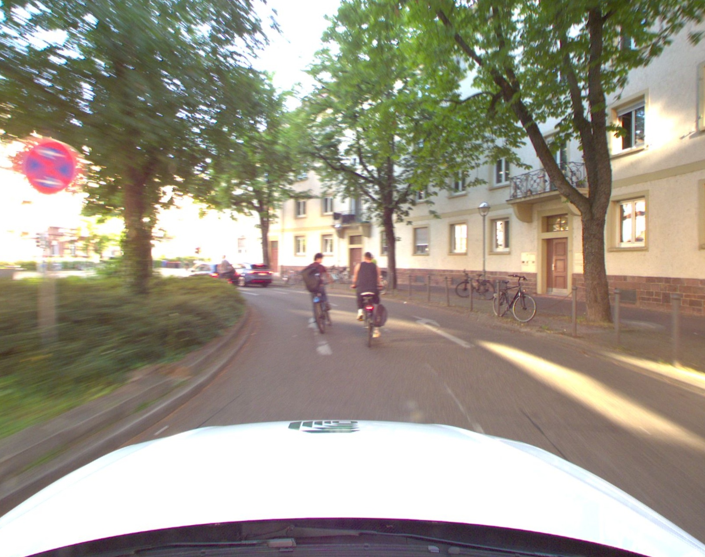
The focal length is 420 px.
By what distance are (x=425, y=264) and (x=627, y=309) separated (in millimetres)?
12526

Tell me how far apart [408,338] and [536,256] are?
11551mm

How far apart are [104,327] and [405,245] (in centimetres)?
2217

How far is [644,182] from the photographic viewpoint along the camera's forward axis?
13384mm

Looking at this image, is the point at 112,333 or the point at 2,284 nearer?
the point at 112,333

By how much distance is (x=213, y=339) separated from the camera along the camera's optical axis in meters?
6.94

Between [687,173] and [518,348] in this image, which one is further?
[687,173]

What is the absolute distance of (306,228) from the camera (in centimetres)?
3363

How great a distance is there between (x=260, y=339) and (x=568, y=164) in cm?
1278

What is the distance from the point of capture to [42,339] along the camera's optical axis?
421 cm

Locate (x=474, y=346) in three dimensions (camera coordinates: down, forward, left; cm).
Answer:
(119, 792, -216)

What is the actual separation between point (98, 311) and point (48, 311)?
2.34 feet

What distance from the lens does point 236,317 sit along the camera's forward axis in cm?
920

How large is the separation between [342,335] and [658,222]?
33.9 feet

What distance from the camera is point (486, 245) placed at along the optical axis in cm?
2044

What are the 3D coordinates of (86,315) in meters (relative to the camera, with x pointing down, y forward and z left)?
(0.48, 5.30, 3.50)

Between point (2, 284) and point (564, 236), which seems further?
point (564, 236)

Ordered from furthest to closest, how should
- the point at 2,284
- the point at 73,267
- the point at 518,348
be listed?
the point at 73,267 → the point at 518,348 → the point at 2,284

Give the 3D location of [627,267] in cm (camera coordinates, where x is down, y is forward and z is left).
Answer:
(-38, 1408, -856)

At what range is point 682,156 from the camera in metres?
12.2

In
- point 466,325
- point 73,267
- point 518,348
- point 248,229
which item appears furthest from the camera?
point 73,267

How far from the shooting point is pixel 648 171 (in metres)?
13.2

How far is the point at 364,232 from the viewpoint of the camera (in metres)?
28.7
